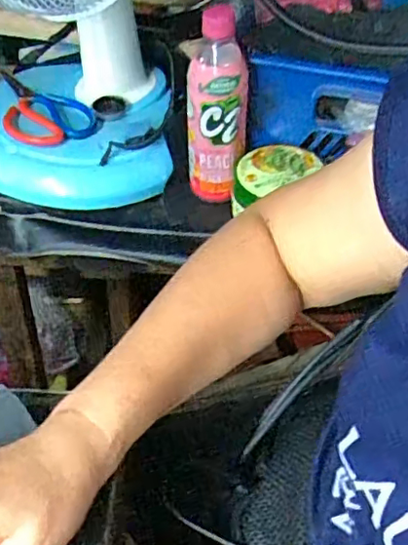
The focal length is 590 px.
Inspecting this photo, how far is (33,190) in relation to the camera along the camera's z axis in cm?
65.7

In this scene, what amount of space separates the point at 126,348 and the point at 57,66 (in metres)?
0.564

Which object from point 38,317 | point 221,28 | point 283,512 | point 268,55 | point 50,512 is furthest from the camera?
point 38,317

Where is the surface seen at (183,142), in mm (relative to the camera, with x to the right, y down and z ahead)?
(-24, -149, 686)

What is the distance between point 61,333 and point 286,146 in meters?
0.606

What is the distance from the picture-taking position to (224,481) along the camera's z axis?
427 mm

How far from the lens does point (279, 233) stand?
1.307 ft

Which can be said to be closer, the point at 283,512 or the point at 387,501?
the point at 387,501

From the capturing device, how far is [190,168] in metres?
0.676

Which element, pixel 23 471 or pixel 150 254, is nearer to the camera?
pixel 23 471

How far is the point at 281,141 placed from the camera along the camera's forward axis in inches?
26.19

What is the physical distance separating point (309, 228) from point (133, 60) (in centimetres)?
49.0

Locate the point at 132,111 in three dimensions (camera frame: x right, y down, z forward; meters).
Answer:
(-0.085, -0.192, 0.711)

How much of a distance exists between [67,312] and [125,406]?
0.779m

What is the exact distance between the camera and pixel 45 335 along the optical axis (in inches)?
42.13

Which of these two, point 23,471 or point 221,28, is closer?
point 23,471

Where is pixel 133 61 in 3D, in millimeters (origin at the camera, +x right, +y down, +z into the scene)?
(-91, -274, 775)

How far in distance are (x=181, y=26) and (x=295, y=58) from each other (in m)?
0.257

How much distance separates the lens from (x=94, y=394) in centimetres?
33.2

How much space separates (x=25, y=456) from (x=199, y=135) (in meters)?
0.415

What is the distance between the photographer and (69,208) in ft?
2.149

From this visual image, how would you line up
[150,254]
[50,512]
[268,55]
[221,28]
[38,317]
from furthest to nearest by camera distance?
[38,317] → [150,254] → [268,55] → [221,28] → [50,512]

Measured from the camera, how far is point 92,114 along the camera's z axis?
0.698 meters
